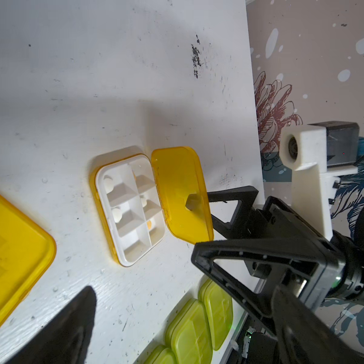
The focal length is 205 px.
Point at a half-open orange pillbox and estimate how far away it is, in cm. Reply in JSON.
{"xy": [128, 205], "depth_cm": 21.9}
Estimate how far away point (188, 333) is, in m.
0.260
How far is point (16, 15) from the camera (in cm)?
14.6
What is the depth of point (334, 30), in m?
0.471
